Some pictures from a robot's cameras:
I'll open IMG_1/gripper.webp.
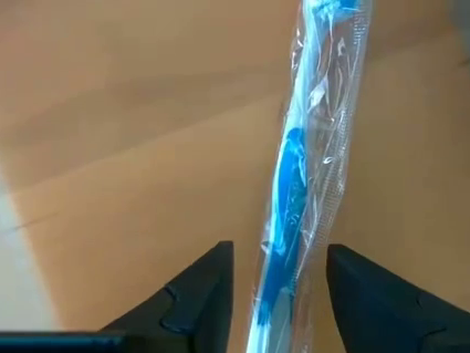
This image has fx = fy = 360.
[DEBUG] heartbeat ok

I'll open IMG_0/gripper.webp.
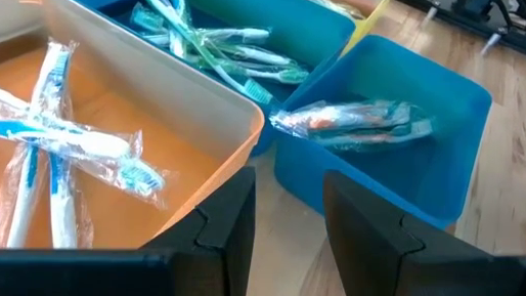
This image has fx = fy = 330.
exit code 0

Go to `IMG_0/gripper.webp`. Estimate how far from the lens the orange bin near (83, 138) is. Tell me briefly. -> Maybe 21.4 centimeters.
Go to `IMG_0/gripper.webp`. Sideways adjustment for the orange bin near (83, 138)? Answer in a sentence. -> It's 12.4 centimeters to the left.
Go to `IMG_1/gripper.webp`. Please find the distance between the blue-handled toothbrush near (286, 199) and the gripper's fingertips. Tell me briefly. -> Something like 2.1 centimeters.
